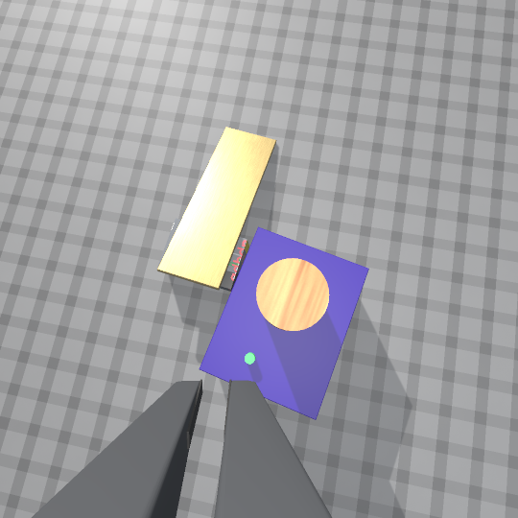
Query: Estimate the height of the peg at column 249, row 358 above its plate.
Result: around 0.8cm
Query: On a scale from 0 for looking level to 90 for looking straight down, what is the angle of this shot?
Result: around 78°
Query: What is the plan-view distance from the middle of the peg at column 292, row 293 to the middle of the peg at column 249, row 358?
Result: around 5.0cm
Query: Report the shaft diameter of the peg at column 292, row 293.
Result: around 4.5cm
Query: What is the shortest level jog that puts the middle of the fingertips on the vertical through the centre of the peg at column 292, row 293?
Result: around 4.9cm
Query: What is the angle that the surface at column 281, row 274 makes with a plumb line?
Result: around 90°
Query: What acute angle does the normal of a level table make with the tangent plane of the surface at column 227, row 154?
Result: around 75°
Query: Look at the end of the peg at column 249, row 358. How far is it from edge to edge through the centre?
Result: around 0.7cm
